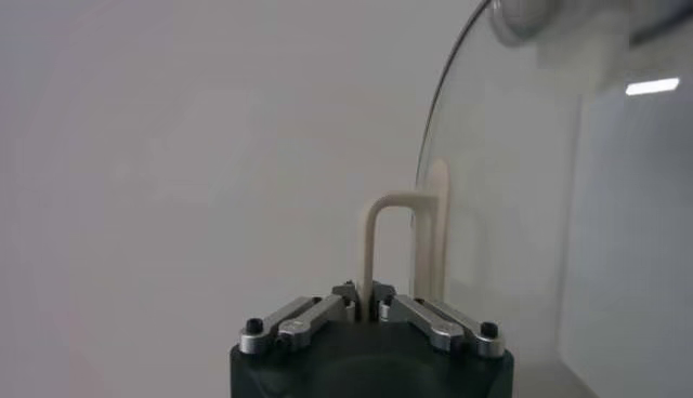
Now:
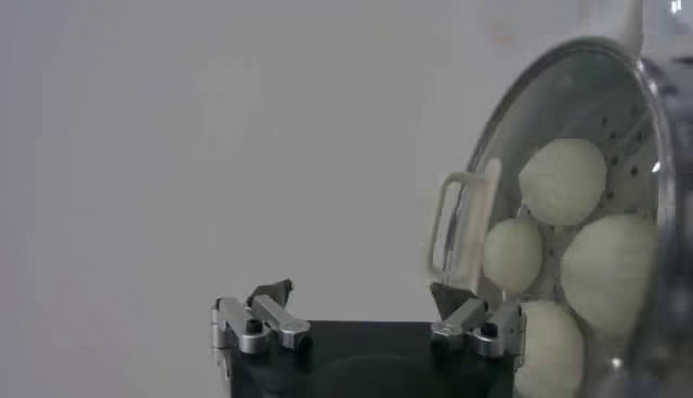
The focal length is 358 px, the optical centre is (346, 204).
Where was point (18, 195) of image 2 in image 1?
[28, 72]
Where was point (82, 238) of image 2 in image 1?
[102, 104]
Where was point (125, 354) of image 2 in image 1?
[174, 211]
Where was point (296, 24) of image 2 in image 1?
out of view
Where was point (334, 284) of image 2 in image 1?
[364, 96]
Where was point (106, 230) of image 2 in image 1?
[122, 91]
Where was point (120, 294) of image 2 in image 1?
[154, 153]
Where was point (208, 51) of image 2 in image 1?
out of view
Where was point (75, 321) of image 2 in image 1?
[120, 188]
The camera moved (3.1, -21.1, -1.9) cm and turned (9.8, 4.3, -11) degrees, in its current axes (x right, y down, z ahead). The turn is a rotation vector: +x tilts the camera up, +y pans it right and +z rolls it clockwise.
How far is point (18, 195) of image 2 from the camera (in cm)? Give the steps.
Same point in image 1: (28, 72)
Lens distortion: small
With the camera's turn undone = (28, 72) rotated by (-9.8, -4.3, 11) degrees = (25, 71)
Shift in y = 71 − 195 = -124 px
Pixels from centre = 71 − 204 = -133 px
Depth = (focal length × move down − pixels from centre × move ahead) ÷ shift = (358 × (-21.1) − (-133) × (-1.9)) ÷ (-124) = (-7553.8 − 252.7) ÷ (-124) = -7806.5 ÷ (-124) = 63.0 cm
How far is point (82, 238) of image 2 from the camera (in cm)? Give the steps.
Same point in image 1: (102, 104)
Lens distortion: small
With the camera's turn undone = (102, 104) rotated by (-9.8, -4.3, 11) degrees = (91, 117)
Shift in y = 117 − 238 = -121 px
Pixels from centre = 117 − 204 = -87 px
Depth = (focal length × move down − pixels from centre × move ahead) ÷ shift = (358 × (-21.1) − (-87) × (-1.9)) ÷ (-121) = (-7553.8 − 165.3) ÷ (-121) = -7719.1 ÷ (-121) = 63.8 cm
